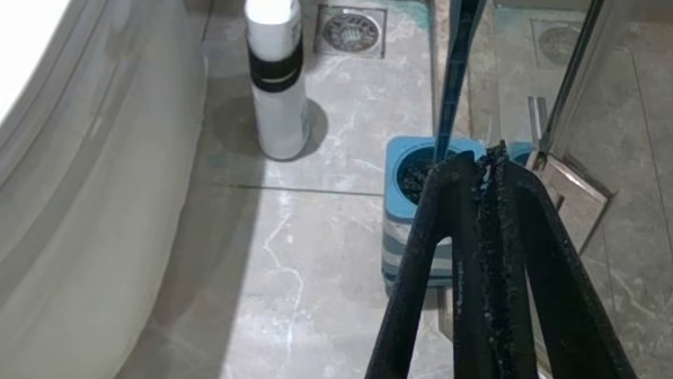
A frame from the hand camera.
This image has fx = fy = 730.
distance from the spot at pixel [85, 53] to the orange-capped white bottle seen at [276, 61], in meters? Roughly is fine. 0.33
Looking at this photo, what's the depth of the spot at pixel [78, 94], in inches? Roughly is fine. 19
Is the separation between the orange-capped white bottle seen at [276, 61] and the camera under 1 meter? Yes
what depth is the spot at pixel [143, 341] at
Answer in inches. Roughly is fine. 31
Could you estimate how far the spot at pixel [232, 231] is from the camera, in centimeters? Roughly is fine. 87
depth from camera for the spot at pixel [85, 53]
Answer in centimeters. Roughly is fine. 48
